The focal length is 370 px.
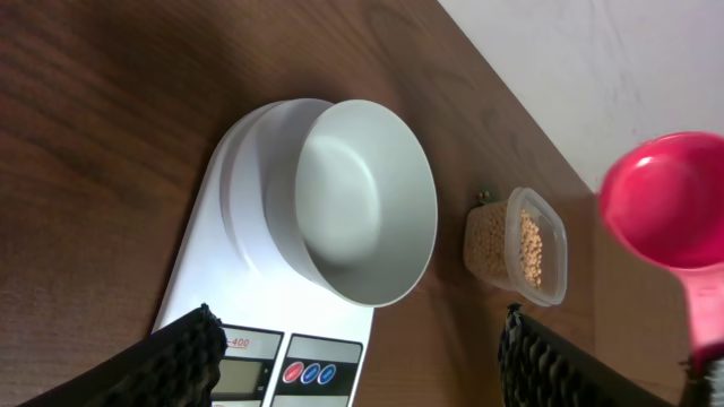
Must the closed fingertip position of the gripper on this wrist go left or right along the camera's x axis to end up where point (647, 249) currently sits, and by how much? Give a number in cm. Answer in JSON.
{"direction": "right", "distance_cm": 14.1}

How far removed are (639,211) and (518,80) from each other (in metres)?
0.443

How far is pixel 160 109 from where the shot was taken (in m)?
0.212

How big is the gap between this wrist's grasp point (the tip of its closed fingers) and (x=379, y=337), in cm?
24.3

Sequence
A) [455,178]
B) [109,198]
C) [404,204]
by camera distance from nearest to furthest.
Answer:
[109,198]
[404,204]
[455,178]

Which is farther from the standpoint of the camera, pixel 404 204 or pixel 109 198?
pixel 404 204

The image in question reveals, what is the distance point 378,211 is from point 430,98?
0.671 ft

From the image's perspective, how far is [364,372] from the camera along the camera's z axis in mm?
307

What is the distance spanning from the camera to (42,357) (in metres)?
0.166

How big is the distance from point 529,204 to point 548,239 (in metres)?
0.085

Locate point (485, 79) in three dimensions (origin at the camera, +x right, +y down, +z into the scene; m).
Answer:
(0.176, -0.181, 0.534)

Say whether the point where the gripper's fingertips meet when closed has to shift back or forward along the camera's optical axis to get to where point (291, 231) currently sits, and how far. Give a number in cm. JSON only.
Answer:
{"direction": "forward", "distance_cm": 8.5}

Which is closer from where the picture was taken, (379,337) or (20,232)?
(20,232)

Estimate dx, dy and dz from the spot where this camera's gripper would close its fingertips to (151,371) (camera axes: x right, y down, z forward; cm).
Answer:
(-3.9, -0.2, -2.7)

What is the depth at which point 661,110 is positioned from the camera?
58.4 centimetres

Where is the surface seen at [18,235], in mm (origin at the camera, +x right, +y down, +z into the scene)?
(-156, 14, 164)

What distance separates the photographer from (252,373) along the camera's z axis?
217mm

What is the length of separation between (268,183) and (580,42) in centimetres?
48.2

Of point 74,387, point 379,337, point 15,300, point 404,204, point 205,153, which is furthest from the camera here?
point 379,337

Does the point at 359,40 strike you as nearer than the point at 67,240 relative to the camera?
No

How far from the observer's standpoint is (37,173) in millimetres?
171

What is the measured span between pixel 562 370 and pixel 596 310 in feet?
3.162

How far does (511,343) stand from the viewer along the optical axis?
0.097 metres

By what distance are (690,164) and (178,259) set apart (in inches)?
10.54

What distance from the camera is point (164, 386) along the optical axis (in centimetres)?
7.3

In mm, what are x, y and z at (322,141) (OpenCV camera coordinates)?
(-27, -40, 237)

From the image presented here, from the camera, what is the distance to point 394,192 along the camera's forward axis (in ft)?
0.877
